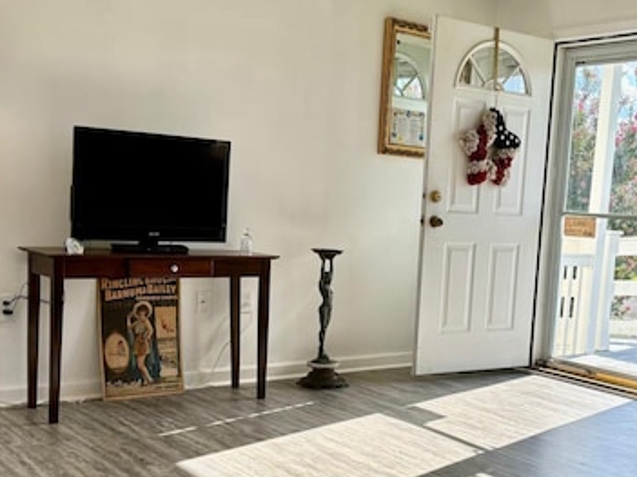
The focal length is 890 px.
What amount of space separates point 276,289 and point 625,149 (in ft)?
8.19

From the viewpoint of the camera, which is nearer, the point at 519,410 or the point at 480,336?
the point at 519,410

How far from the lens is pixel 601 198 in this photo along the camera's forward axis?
581cm

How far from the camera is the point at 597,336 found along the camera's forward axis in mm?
6205

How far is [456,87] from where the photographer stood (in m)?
5.28

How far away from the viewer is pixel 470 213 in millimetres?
5419

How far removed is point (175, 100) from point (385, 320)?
194 cm

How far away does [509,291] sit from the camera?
561cm

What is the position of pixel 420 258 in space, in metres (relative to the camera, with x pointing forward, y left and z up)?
(5.27, -0.61, -0.12)

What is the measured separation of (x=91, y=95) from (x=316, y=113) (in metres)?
1.34

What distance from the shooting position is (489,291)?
552 centimetres

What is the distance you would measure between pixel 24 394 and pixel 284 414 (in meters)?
1.26

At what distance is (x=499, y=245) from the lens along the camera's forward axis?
5.54m

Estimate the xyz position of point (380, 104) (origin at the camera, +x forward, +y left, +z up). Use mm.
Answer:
(5584, -389, 831)

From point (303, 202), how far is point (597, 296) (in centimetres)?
233

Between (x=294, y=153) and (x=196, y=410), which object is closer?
(x=196, y=410)

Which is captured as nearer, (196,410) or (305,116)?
(196,410)

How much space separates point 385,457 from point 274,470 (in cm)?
51

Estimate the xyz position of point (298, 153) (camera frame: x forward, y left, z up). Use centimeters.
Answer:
(527, 11, 49)

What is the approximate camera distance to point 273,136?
516cm

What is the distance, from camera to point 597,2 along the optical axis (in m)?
5.41
